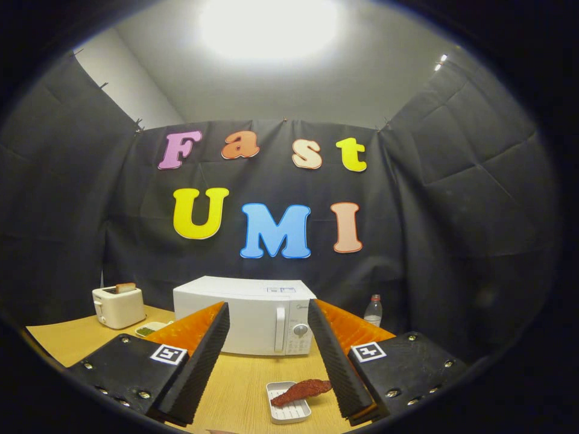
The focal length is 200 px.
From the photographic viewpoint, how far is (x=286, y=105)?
2.150 metres

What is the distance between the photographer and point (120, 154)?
2.778 feet

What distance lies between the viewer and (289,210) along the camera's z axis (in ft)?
3.113

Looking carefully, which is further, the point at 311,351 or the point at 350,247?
the point at 350,247

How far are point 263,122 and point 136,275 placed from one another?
128.3cm

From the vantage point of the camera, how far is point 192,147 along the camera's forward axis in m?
1.023

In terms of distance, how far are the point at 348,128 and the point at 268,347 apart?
4.633 ft

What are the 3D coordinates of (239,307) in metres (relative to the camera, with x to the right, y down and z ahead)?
(-0.117, 0.253, 0.425)

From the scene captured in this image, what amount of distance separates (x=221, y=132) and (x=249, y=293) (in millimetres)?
1086

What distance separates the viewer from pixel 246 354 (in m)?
0.426

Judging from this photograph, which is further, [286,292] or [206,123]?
[206,123]

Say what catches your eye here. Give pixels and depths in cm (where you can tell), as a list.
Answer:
- vertical white handle [280, 329]: 41.6 cm
- worktop [239, 386]
- microwave [245, 316]: 42.3 cm
- food [301, 390]
- shallow white dish [152, 326]: 47.3 cm
- clear plastic bottle [373, 311]

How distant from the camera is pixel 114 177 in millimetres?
806

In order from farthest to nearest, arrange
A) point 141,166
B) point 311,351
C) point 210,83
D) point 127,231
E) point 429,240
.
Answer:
point 210,83
point 141,166
point 127,231
point 429,240
point 311,351

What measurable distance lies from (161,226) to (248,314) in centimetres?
72.9

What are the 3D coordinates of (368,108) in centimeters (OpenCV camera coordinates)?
(105.8, -160.8, 205.6)

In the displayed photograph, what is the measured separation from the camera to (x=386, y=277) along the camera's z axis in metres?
0.829

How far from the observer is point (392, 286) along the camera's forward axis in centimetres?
80.8
